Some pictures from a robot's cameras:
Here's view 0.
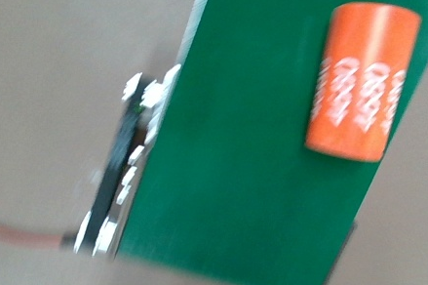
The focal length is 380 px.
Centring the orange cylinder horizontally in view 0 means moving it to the left.
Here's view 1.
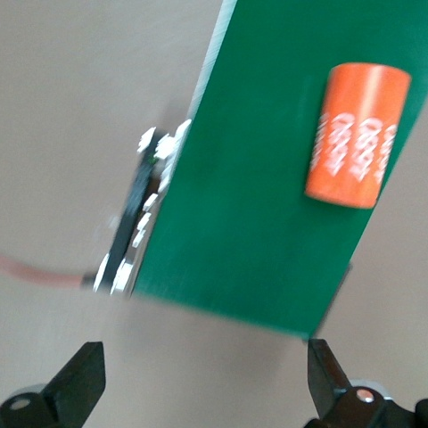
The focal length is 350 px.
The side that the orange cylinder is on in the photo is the right.
